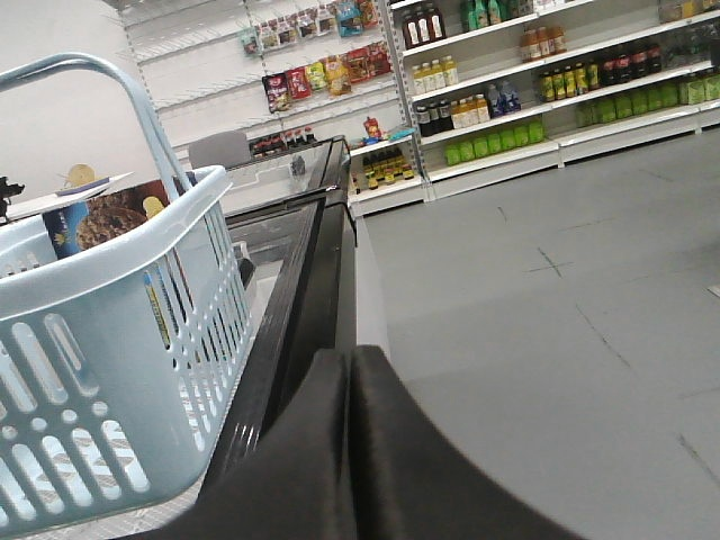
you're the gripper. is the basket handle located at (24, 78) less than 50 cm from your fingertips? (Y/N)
Y
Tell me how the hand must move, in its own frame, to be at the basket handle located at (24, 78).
19.8 cm to the left, then 4.0 cm up, then 26.9 cm forward
